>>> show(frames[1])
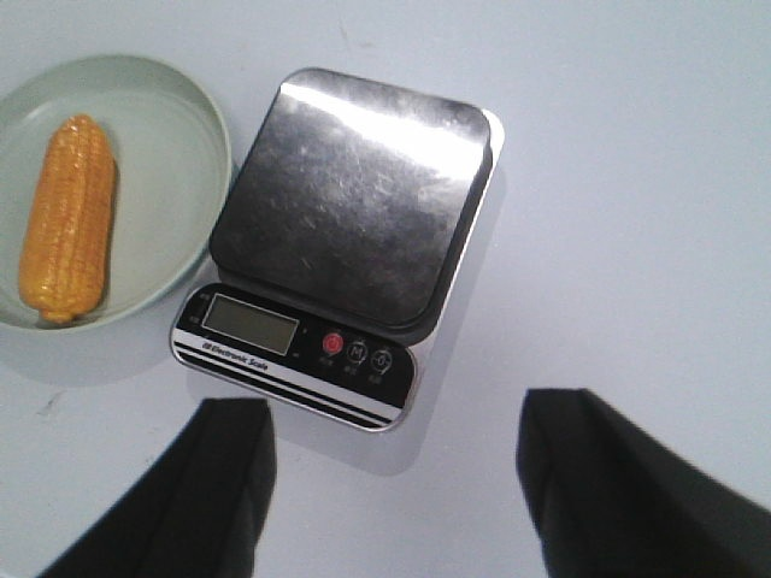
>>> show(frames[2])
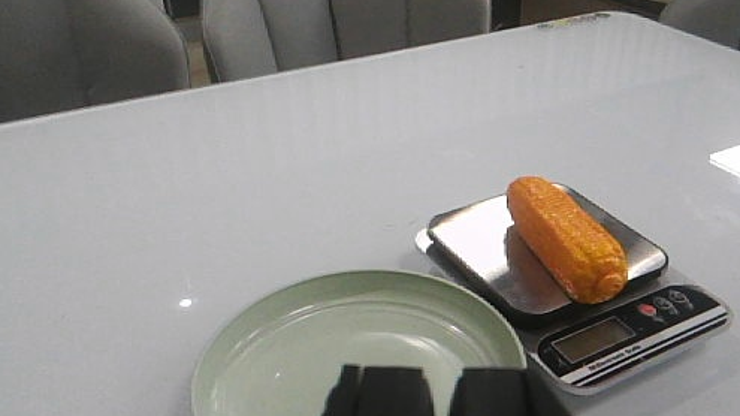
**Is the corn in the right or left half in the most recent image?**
Right.

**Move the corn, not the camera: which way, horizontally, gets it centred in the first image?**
Right.

